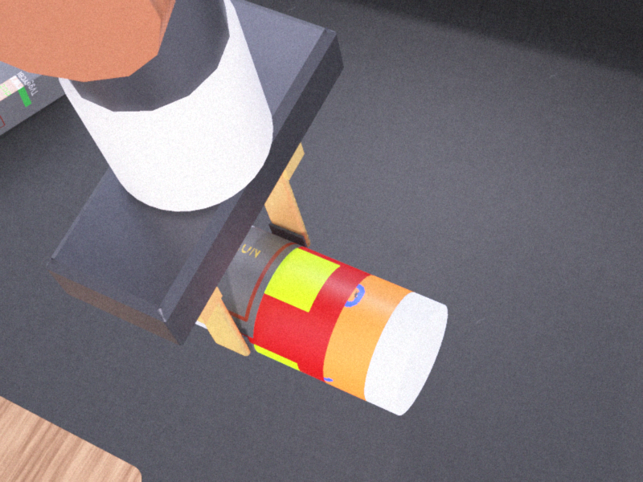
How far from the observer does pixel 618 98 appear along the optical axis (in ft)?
2.87

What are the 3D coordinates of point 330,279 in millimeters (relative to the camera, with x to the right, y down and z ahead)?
(4, 17, 519)

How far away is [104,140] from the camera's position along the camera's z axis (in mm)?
379

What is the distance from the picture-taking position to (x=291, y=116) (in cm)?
43.3

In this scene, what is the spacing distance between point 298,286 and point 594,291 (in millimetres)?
351

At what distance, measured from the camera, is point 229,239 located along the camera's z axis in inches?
16.68

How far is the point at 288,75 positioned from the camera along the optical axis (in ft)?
1.42

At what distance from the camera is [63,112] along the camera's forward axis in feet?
2.90

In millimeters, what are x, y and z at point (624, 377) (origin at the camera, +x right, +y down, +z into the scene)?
(200, 90, 781)

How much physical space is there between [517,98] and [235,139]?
0.52 m

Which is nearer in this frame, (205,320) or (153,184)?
(153,184)

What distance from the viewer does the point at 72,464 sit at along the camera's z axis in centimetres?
76.5

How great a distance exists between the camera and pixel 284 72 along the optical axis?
434 millimetres

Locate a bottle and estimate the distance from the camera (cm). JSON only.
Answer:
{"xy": [333, 320], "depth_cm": 50.9}

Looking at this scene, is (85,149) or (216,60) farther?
(85,149)

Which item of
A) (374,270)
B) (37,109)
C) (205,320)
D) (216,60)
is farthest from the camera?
(37,109)

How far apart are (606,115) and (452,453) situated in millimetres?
282

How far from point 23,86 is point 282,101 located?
0.47m
